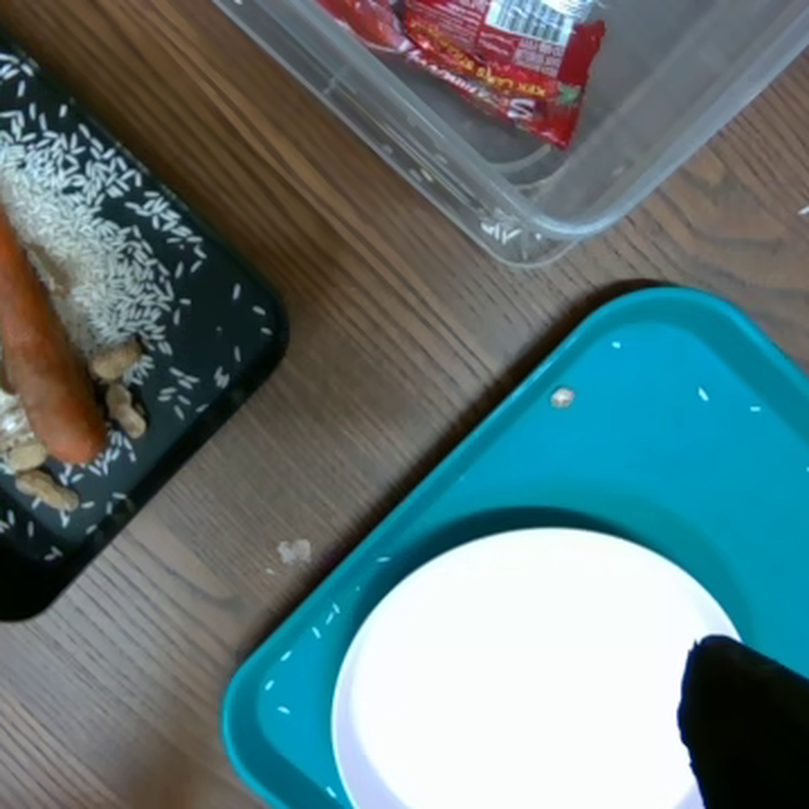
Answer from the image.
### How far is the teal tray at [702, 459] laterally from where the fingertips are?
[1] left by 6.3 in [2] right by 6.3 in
2

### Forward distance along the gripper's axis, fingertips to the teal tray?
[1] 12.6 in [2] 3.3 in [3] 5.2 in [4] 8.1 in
4

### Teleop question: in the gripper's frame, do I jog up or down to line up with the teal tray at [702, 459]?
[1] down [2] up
1

